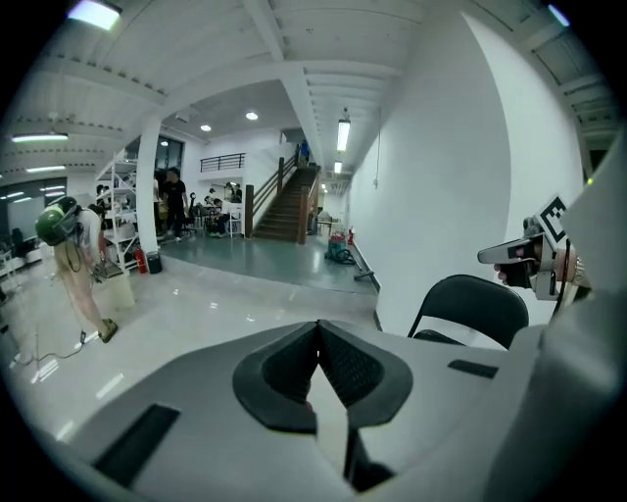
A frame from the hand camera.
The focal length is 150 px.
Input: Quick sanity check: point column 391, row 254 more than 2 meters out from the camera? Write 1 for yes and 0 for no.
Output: 0
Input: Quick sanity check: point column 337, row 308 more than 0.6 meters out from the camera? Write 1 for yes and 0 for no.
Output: 1
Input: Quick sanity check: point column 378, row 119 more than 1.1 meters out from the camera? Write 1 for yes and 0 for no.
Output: 1
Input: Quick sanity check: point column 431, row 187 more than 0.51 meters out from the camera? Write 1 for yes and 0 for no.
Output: 1
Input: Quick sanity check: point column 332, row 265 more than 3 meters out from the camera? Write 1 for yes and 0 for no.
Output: 0
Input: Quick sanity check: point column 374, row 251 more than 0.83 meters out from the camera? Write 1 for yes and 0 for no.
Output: 1
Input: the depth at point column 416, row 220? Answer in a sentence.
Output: Its depth is about 0.95 meters.
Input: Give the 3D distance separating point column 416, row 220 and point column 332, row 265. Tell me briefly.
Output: Straight line: 1.46 meters.
